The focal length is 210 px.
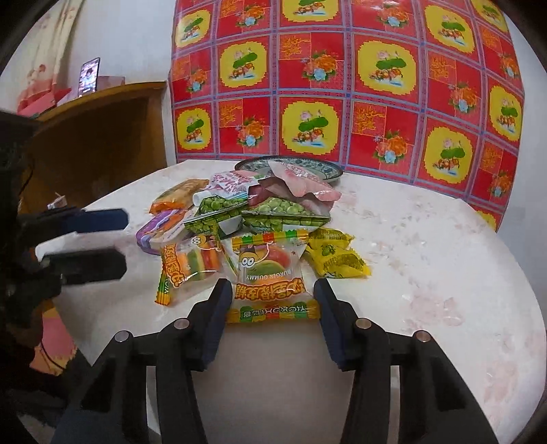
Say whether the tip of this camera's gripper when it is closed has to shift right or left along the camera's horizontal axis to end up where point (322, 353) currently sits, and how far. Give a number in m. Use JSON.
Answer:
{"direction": "right", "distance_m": 0.024}

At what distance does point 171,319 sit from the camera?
106 millimetres

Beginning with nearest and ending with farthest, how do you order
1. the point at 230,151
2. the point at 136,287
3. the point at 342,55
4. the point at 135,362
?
the point at 135,362 < the point at 136,287 < the point at 342,55 < the point at 230,151

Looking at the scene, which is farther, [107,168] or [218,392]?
[107,168]

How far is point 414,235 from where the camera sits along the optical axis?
18.4cm

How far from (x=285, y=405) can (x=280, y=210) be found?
0.117 m

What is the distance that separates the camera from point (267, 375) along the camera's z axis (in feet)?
0.268

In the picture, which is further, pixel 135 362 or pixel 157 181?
pixel 157 181

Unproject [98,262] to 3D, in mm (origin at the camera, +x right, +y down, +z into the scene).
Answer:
(-91, 18, 80)

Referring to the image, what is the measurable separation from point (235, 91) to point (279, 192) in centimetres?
35.4

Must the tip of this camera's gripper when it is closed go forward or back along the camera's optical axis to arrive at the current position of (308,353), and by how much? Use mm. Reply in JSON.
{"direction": "back", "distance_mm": 38}

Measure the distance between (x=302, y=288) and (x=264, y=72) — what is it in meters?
0.422

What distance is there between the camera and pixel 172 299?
11.5 cm

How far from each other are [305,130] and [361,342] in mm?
395

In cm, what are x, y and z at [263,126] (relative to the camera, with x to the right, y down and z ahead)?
(-2.3, -21.5, 40.6)

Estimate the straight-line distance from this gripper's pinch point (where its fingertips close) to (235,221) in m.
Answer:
0.066

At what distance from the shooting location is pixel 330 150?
0.383 metres

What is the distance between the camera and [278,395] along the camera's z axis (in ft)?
0.237

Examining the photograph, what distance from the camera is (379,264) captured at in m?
0.151

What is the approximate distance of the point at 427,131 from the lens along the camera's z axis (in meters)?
0.285

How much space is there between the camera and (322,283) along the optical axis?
0.108 metres

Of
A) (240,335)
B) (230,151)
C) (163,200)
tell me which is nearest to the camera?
(240,335)

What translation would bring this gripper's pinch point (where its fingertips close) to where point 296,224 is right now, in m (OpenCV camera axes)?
(0.014, -0.039, 0.011)

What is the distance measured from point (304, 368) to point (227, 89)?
496 millimetres

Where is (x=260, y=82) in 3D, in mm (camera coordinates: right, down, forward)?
(-28, -300, 356)

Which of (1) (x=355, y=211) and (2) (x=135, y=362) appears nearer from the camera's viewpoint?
(2) (x=135, y=362)

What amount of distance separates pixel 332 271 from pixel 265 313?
0.055 metres
